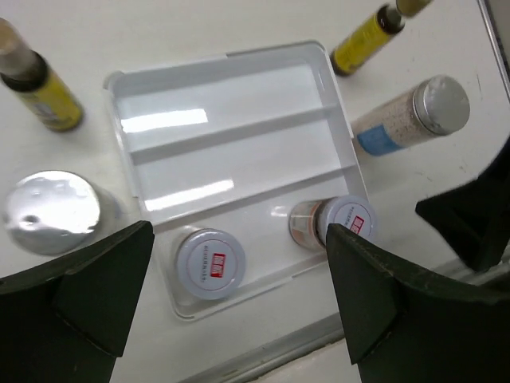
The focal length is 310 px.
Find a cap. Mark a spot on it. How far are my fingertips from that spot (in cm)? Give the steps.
Where the fingertips would meet: pixel (237, 229), depth ~ 14.9 cm
Cap: pixel (52, 211), depth ~ 20.4 cm
Ahead = object depth - fingertip depth = 20.4 - 14.9 = 5.5 cm
Right of the fingertips ~ -12.4 cm
Down from the fingertips ~ -0.5 cm
Straight-line distance = sqrt(ahead**2 + right**2 + down**2) = sqrt(5.5**2 + (-12.4)**2 + (-0.5)**2) = 13.6 cm
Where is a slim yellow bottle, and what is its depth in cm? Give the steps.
Position in the image: (27, 75)
Edges: (16, 94), (47, 63)
Apparent size = sqrt((47 - 16)**2 + (94 - 63)**2) = 44 px
True size ~ 3.5 cm
Depth = focal length * true size / apparent size = 310 * 3.5 / 44 = 24.7 cm
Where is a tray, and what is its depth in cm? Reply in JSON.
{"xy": [236, 137], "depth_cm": 39.2}
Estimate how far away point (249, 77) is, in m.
0.40
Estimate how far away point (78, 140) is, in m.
0.35
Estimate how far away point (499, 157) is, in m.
0.19
